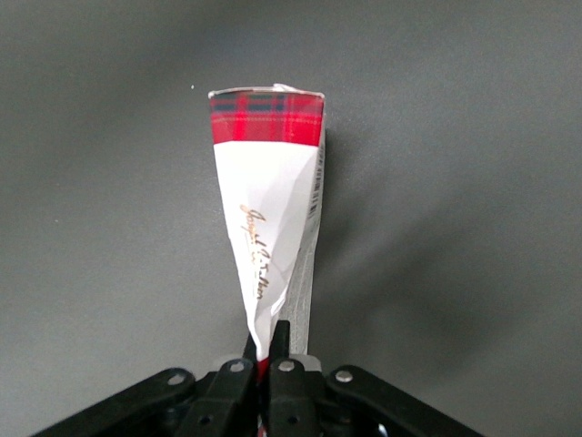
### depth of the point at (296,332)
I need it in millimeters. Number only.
177

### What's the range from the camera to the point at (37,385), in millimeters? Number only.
267

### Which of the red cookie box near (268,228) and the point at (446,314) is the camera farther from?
point at (446,314)

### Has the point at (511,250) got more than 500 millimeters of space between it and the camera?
nope

